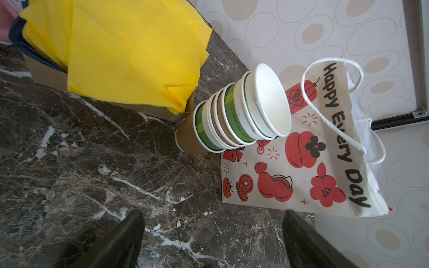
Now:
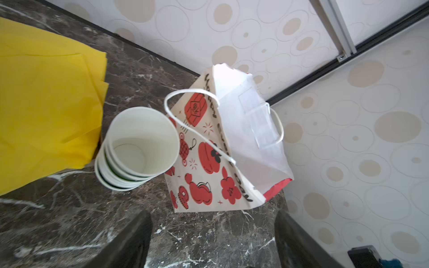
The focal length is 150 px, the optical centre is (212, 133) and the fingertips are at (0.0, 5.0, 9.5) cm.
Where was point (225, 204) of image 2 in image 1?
[311, 205]
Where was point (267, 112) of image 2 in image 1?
[367, 128]
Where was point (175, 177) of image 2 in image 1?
[239, 164]
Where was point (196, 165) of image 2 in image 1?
[279, 155]
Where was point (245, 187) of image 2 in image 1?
[368, 186]
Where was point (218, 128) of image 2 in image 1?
[330, 119]
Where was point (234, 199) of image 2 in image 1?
[331, 202]
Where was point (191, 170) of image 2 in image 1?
[268, 159]
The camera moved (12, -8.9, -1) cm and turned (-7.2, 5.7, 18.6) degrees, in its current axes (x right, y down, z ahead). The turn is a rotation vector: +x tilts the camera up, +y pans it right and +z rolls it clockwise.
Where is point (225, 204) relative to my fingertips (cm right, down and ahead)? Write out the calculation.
In image 1: (311, 205)
Lens distortion: small
Corrected for the turn = (311, 205) rotated by (7.2, -5.7, -18.6) degrees = (301, 151)
Parallax in x = 301 − 225 = 76 px
Pixels from centre = 301 − 212 = 89 px
Depth = (focal length × move right − pixels from centre × move ahead) / parallax = (150 × 12 − 89 × (-1)) / 76 = (1800 − (-89)) / 76 = 1889 / 76 = 24.9 cm
Right of the camera ≈ 2.1 cm
Down from the camera ≈ 11.0 cm
From the fingertips = (right, down, depth) − fingertips = (2.1, 11.0, 24.9) − (0.0, 5.0, 9.5) = (2.1, 6.0, 15.4) cm
If I closed now, would that point be between the fingertips? no
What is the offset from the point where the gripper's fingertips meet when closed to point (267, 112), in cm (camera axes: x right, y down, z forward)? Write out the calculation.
In image 1: (367, 128)
Lens distortion: small
Corrected for the turn = (367, 128) rotated by (7.2, -5.7, -18.6) degrees = (332, 66)
Parallax in x = 332 − 267 = 65 px
Pixels from centre = 332 − 212 = 120 px
Depth = (focal length × move right − pixels from centre × move ahead) / parallax = (150 × 12 − 120 × (-1)) / 65 = (1800 − (-120)) / 65 = 1920 / 65 = 29.5 cm
Right of the camera ≈ 10.7 cm
Down from the camera ≈ -3.9 cm
From the fingertips = (right, down, depth) − fingertips = (10.7, -3.9, 29.5) − (0.0, 5.0, 9.5) = (10.7, -8.9, 20.0) cm
If I closed now, would that point be between the fingertips? no
